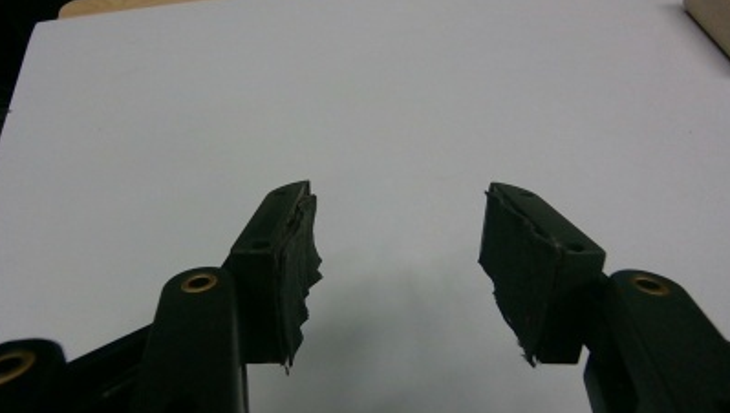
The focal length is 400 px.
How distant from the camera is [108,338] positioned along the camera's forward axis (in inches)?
6.20

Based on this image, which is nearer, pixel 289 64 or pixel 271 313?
pixel 271 313

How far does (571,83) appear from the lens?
0.277 m

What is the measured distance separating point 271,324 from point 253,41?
0.931 ft

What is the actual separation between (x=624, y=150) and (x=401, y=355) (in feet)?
0.601

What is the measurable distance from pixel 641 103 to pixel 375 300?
0.231 meters

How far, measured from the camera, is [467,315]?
6.58 inches

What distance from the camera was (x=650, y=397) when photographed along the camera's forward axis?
0.172 feet

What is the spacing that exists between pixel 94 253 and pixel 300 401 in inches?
4.73

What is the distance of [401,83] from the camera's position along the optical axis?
27.4cm

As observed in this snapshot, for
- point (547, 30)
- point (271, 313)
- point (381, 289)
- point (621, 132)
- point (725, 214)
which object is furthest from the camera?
point (547, 30)

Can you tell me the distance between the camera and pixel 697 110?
0.260 meters

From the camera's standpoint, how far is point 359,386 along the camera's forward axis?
0.487ft

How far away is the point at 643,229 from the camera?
0.197 m

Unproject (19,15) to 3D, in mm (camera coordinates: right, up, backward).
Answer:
(-896, 496, -1012)

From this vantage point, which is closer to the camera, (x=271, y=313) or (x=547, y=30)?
(x=271, y=313)

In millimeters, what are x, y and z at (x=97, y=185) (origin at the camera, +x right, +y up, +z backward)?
(-143, 11, -210)

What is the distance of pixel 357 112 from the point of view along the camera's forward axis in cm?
25.3

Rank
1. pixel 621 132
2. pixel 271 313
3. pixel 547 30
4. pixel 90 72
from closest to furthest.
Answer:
pixel 271 313 < pixel 621 132 < pixel 90 72 < pixel 547 30

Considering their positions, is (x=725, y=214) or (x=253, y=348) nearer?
(x=253, y=348)

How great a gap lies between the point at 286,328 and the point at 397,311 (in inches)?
3.74

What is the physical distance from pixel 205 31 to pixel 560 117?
274 mm

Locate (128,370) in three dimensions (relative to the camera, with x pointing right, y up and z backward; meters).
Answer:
(-0.040, -0.027, -0.066)
